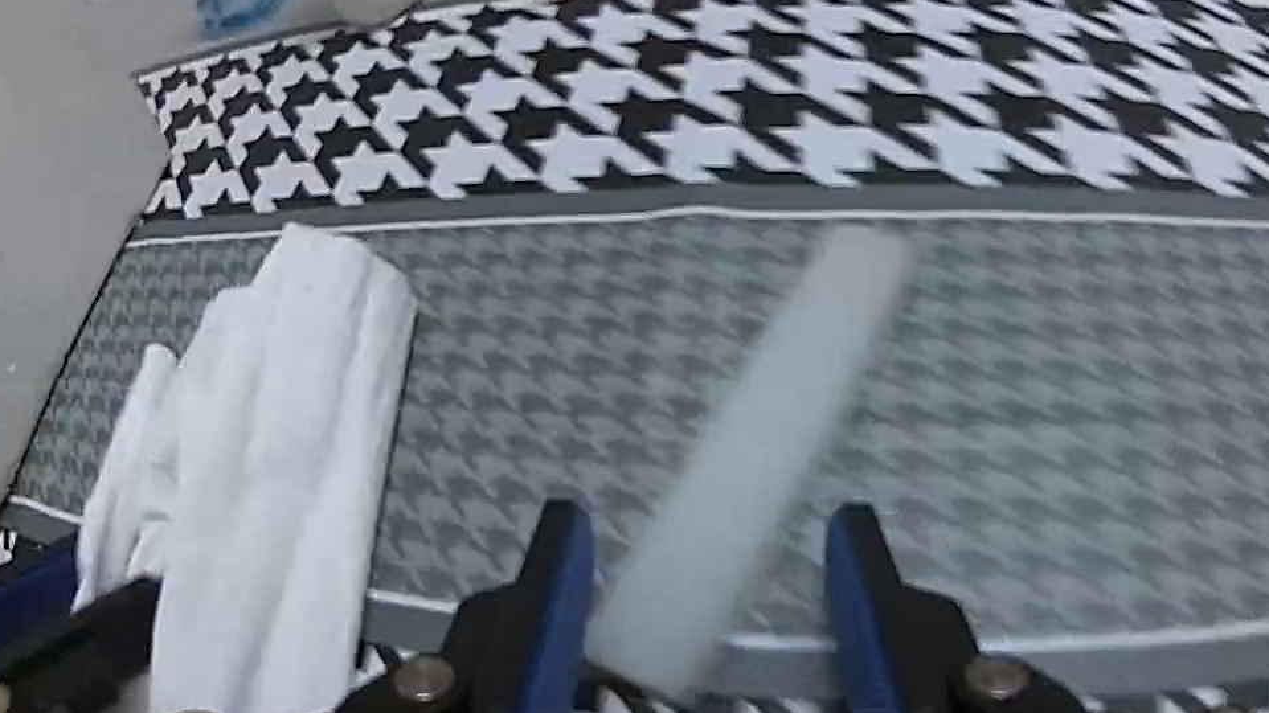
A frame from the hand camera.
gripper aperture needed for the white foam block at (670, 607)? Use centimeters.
approximately 2.1 centimetres
